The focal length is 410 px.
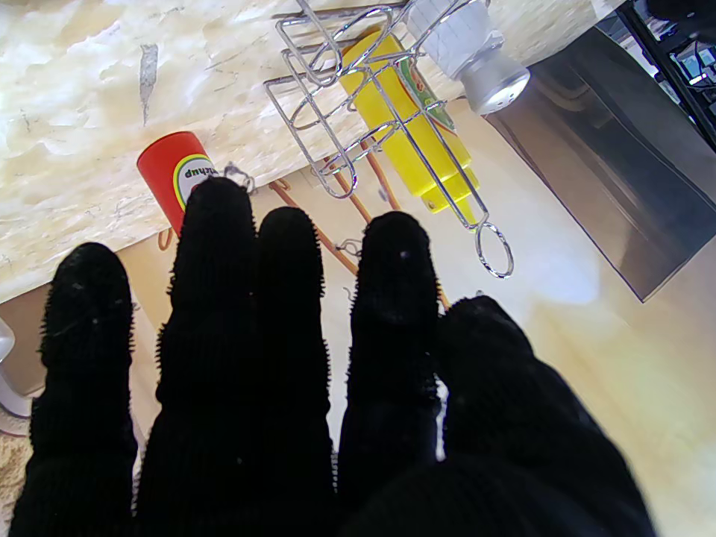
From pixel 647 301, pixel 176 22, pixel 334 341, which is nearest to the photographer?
pixel 176 22

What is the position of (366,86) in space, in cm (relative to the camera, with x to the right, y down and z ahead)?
(0.5, -13.3, 30.1)

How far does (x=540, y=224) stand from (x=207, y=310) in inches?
28.01

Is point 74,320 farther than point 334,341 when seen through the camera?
No

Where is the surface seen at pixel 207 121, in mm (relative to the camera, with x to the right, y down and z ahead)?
(-103, -100, 266)

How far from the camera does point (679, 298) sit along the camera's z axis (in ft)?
2.52

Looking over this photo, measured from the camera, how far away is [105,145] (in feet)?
0.71

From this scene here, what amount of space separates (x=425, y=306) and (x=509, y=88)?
0.785ft

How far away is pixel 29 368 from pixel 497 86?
0.44m

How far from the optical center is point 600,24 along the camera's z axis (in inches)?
39.21

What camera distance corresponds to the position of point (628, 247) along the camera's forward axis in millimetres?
762

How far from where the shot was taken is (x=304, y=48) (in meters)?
0.25

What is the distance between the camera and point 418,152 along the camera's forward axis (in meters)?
0.29

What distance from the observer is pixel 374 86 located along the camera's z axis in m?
0.30

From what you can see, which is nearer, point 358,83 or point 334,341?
point 358,83

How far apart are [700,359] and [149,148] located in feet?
2.84

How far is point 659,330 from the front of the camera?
0.72 metres

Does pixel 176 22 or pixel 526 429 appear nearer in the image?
pixel 526 429

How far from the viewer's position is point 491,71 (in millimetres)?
279

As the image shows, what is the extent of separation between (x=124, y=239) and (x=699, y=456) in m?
0.84

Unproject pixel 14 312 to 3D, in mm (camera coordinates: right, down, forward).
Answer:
(-327, 42, 343)

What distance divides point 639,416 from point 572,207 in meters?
0.33

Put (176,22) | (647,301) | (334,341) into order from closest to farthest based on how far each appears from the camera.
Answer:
1. (176,22)
2. (334,341)
3. (647,301)
